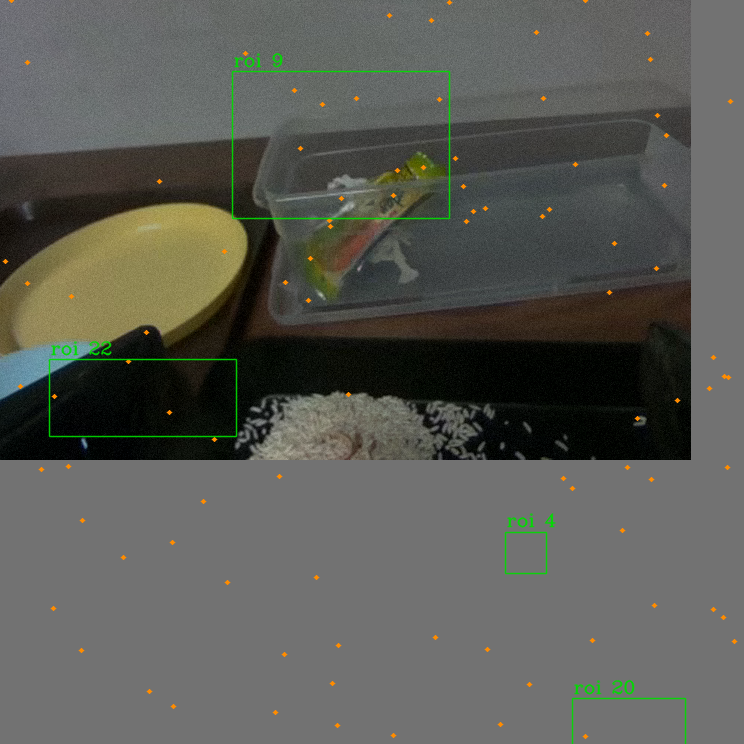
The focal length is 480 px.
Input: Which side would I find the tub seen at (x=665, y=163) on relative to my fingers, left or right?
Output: For the tub seen at (x=665, y=163), it's right.
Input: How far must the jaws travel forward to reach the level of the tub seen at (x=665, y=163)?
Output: 279 millimetres more.
